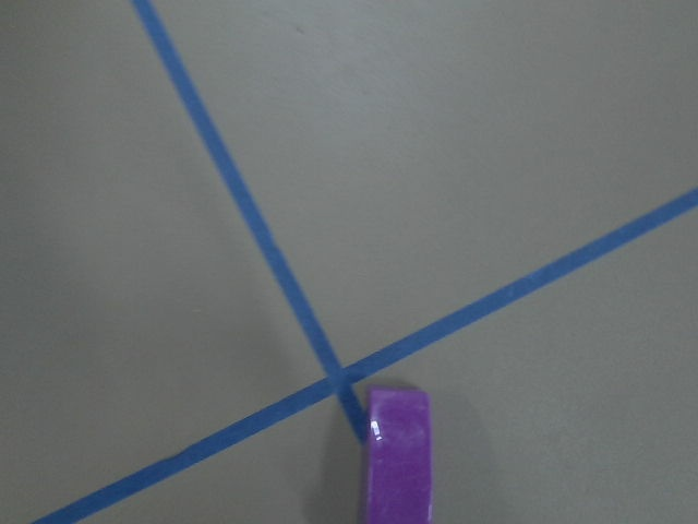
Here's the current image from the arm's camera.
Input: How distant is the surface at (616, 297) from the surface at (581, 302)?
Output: 2.1 centimetres
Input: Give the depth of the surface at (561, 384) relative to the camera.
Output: 28.4 centimetres
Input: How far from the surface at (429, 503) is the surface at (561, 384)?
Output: 10.2 centimetres
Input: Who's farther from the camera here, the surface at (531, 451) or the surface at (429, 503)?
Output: the surface at (531, 451)
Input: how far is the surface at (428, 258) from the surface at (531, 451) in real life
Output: 12.0 centimetres
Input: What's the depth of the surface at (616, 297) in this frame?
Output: 29.0 centimetres
